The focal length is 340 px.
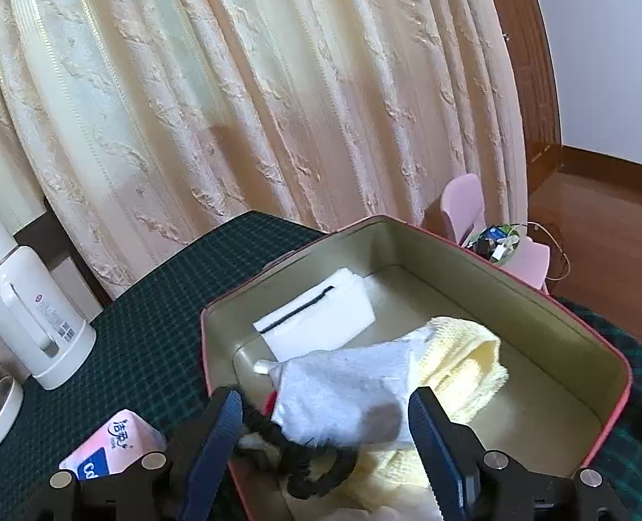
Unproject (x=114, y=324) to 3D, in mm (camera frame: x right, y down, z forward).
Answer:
(-305, 86, 435)

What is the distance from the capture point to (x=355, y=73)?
75.5 centimetres

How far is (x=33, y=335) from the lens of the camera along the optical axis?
1.048 ft

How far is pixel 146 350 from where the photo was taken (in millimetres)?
347

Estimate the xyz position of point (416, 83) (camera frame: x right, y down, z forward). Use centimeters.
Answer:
(26.2, -51.0, 86.0)

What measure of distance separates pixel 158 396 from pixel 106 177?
50.5 cm

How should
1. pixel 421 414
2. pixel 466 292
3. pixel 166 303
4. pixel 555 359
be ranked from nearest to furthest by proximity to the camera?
pixel 421 414 → pixel 555 359 → pixel 466 292 → pixel 166 303

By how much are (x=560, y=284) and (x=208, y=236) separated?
1317mm

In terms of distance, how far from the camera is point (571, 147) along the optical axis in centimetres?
179.6

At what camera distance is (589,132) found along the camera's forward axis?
5.316 feet

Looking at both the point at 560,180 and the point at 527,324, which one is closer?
the point at 527,324

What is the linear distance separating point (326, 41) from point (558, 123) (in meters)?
1.979

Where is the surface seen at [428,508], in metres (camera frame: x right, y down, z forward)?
(0.045, 0.100, 0.108)

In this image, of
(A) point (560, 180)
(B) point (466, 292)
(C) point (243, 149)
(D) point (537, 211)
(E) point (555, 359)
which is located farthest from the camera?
(A) point (560, 180)

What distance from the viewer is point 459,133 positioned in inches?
38.99

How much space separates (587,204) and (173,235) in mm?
2049

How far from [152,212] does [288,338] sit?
0.560 m

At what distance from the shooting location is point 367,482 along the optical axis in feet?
0.437

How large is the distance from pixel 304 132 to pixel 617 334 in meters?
0.686

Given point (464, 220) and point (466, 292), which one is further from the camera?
point (464, 220)

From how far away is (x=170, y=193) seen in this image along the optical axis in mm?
658

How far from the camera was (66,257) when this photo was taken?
0.560 metres

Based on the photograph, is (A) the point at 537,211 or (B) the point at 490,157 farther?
(A) the point at 537,211
